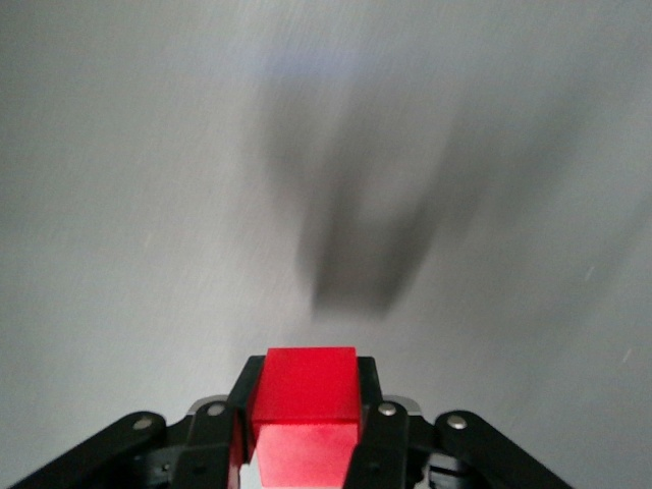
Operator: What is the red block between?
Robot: The red block is between the black gripper's two fingers.
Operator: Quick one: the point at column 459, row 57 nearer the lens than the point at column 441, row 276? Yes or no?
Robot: Yes
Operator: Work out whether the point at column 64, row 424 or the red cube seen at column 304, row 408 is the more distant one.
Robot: The point at column 64, row 424 is further.
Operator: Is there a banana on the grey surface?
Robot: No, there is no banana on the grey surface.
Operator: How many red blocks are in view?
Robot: Just one.
